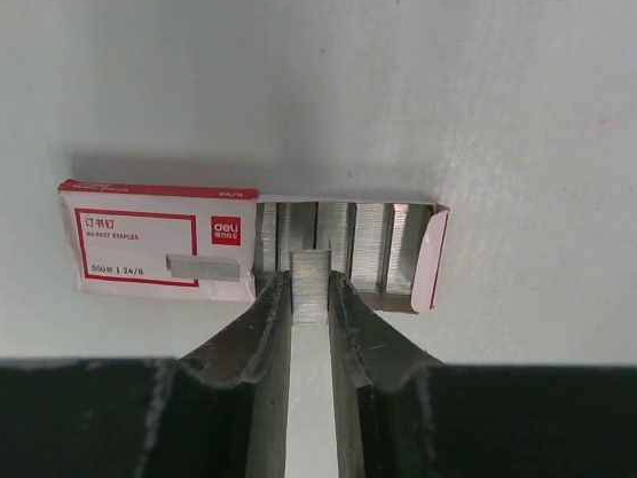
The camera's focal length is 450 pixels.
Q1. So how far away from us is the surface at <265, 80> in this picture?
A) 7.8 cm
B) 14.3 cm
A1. B

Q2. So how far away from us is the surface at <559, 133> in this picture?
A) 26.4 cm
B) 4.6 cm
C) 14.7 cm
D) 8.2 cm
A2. C

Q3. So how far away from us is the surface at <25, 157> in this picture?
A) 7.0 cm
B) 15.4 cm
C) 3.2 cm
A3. B

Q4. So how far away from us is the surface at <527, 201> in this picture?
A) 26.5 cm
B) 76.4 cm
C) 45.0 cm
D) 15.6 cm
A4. D

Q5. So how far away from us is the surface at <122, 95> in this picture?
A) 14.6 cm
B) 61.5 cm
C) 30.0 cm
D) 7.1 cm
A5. A

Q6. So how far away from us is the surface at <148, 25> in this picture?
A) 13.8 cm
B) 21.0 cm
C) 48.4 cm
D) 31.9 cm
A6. A

